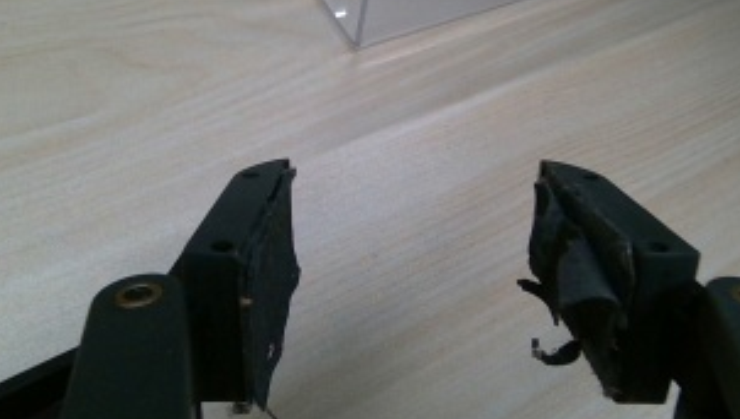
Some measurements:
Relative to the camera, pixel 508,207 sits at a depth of 16.0 cm.
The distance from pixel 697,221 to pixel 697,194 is 1.1 cm.
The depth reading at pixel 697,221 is 16.8 cm.
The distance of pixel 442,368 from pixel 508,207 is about 5.3 cm.
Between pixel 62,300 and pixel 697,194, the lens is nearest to pixel 62,300.
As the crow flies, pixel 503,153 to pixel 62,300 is 13.0 cm.
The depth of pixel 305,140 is 16.1 cm.
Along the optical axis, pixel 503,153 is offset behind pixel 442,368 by 3.5 cm.
